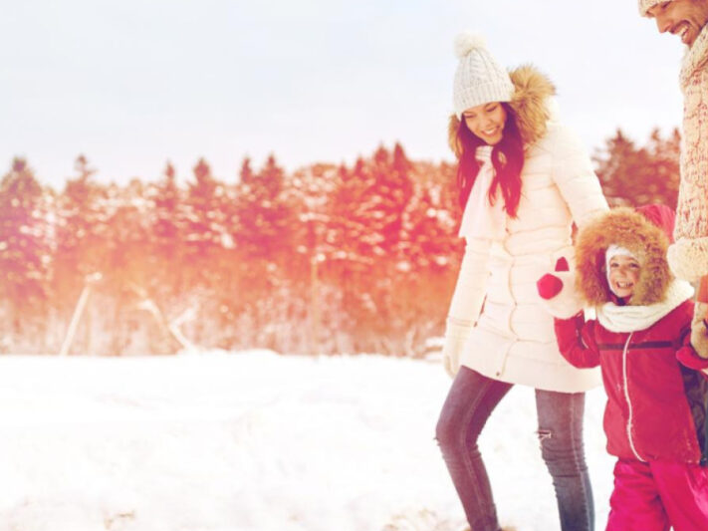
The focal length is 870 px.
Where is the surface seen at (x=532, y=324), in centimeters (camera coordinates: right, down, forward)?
(73, 24, 377)

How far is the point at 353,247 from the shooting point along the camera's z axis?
37.1m

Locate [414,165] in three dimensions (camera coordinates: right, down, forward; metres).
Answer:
(2.80, -4.81, 42.25)

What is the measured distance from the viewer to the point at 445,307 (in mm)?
37261

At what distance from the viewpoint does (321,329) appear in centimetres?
4188

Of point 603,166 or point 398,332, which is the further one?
point 398,332

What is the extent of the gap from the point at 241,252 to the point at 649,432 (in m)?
38.1

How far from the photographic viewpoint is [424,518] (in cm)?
522

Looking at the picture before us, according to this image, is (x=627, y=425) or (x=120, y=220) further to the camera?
(x=120, y=220)

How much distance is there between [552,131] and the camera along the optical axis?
3857 mm

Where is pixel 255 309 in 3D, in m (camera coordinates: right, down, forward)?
(-4.85, 2.12, 41.70)

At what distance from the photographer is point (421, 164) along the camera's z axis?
46.5 meters

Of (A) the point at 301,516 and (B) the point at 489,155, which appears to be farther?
(A) the point at 301,516

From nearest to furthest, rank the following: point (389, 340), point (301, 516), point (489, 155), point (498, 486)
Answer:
point (489, 155) → point (301, 516) → point (498, 486) → point (389, 340)

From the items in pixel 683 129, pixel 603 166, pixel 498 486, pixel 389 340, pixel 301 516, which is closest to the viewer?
pixel 683 129

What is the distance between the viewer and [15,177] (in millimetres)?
43597

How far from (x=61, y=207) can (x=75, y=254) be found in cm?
268

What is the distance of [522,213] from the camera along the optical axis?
3.88 meters

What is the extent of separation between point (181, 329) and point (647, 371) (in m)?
40.4

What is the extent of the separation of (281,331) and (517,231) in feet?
127

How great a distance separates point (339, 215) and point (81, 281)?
14.5m

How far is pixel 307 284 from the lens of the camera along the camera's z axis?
134 ft

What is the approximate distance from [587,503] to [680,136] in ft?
5.06
